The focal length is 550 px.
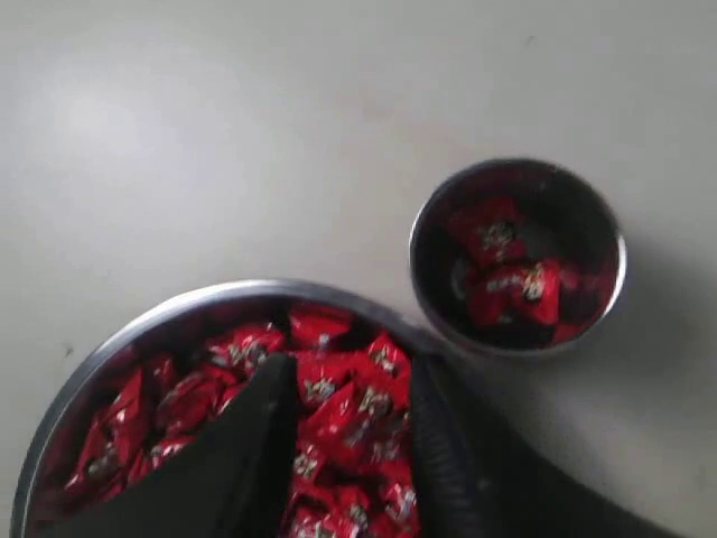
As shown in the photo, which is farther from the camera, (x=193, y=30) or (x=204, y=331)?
(x=193, y=30)

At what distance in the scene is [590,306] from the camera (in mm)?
180

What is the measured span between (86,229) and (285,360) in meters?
0.232

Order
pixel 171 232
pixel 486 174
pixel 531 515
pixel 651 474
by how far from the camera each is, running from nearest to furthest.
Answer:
pixel 531 515
pixel 486 174
pixel 651 474
pixel 171 232

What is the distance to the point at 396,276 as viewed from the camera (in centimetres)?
26.0

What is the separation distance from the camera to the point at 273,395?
95mm

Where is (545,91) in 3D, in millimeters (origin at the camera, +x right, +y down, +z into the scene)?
(88, -72, 259)

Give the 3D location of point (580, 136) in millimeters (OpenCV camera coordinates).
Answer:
(102, -49, 252)

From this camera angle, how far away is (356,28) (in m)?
0.284

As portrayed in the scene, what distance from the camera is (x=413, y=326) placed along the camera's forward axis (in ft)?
0.720

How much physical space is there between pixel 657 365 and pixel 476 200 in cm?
10.6

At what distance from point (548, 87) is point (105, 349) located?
0.767 feet

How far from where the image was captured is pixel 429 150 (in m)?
0.266

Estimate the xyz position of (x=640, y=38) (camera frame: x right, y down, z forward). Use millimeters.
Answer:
(129, -94, 254)

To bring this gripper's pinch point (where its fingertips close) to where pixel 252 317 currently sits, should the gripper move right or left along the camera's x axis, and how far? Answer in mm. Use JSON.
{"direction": "left", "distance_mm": 47}

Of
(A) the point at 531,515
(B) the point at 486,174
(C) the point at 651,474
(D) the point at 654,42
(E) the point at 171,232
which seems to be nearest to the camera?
(A) the point at 531,515

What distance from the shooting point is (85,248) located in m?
0.298

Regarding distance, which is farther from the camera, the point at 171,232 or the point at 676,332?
the point at 171,232

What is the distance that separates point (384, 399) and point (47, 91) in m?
0.259

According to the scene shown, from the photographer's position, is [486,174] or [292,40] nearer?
[486,174]

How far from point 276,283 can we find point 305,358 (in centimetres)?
3.5

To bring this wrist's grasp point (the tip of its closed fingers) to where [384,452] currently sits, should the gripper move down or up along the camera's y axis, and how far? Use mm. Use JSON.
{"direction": "down", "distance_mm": 56}

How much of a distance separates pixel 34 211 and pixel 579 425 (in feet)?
0.976

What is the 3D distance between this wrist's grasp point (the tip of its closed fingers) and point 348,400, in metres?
0.112

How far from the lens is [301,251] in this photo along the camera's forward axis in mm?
272

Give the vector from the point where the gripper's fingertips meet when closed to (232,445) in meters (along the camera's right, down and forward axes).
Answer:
(-0.017, -0.003, -0.040)

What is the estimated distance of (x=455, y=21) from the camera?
0.273m
